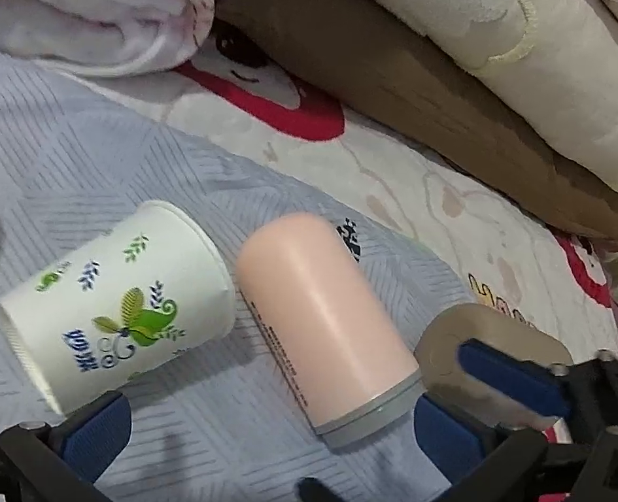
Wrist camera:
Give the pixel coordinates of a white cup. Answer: [118, 305]
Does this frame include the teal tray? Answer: no
